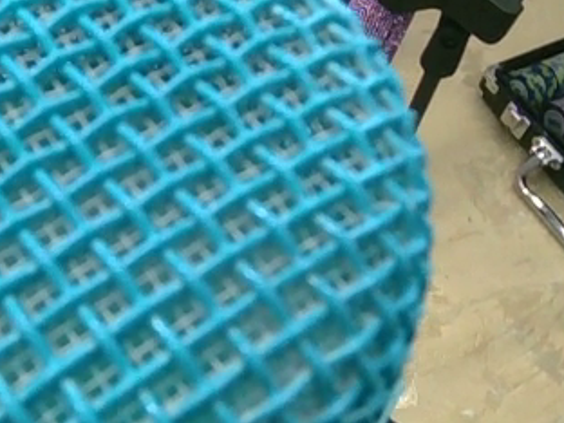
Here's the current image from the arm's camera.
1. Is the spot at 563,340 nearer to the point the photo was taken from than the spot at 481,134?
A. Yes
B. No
A
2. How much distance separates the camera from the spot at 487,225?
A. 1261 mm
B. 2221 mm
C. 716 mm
C
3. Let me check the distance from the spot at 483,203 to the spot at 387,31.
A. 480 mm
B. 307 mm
B
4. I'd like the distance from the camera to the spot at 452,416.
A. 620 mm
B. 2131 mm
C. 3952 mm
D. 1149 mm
A
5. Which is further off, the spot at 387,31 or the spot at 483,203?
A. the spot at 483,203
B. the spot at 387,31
A
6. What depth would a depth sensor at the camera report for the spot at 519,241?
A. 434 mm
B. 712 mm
B
